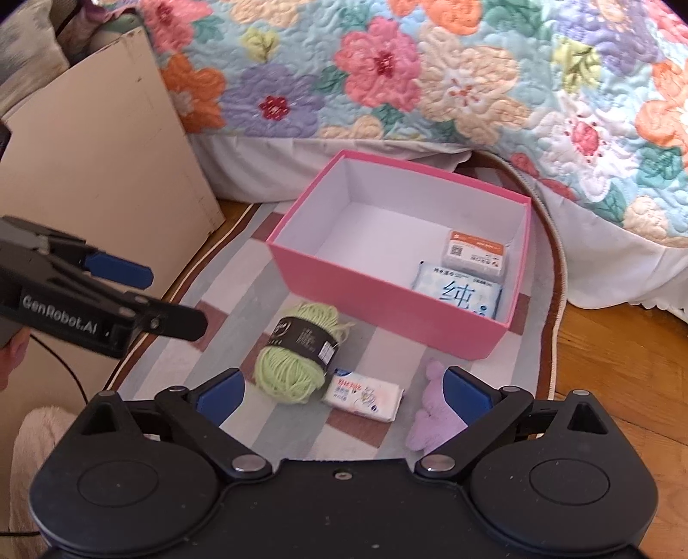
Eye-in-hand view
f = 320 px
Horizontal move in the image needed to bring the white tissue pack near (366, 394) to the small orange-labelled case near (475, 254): right.
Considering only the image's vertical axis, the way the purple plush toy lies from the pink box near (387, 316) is down.
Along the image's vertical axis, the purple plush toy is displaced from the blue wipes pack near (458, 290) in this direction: down.
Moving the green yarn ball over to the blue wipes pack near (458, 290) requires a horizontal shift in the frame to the right.
